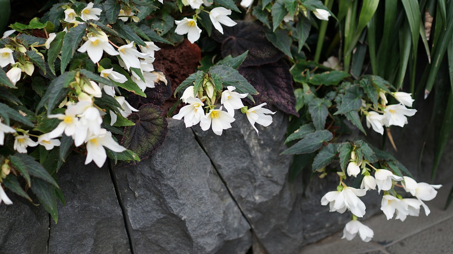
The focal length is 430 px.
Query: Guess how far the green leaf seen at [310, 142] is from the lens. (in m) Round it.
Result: Its depth is about 0.77 meters.
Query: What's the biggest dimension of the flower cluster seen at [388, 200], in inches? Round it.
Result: Estimated 8 inches.
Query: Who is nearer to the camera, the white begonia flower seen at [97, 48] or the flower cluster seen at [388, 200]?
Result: I'd say the white begonia flower.
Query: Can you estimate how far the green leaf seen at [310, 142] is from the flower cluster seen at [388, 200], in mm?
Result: The distance is about 164 millimeters.
